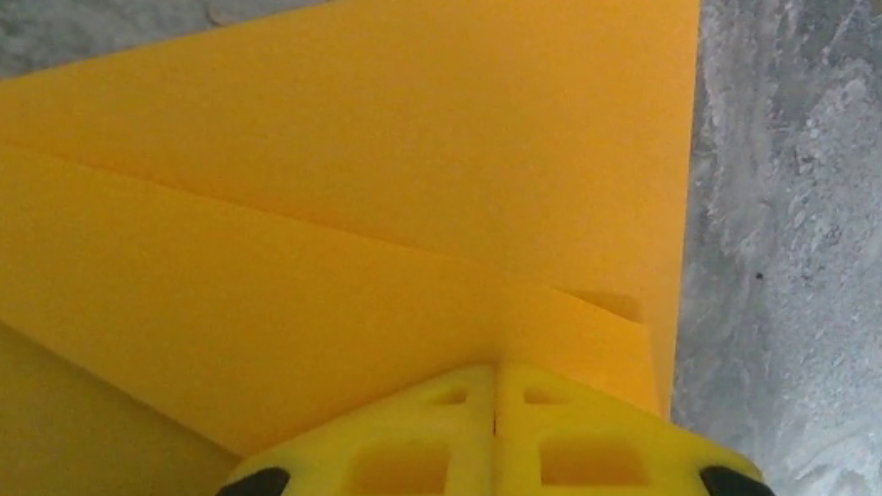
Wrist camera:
Relative to my fingertips, how far to the side is the paper plane located at column 355, row 168? A rough figure will do.
14 millimetres to the left

